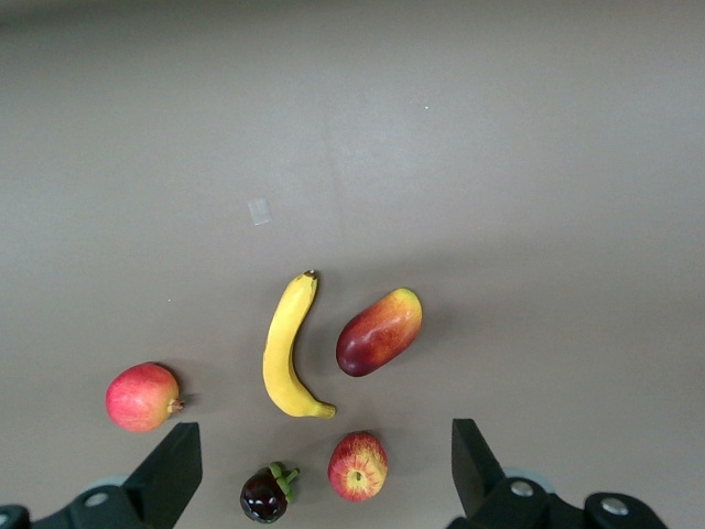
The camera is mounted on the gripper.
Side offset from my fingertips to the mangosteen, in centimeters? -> left: 10.4 centimeters
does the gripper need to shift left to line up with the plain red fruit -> yep
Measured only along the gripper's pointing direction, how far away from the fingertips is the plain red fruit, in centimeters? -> 31.6 centimeters
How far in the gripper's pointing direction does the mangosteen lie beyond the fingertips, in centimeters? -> 34.3 centimeters
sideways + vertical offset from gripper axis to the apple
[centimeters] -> right: 1.3 centimeters, down: 19.7 centimeters
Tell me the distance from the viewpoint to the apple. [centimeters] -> 49.9 centimeters
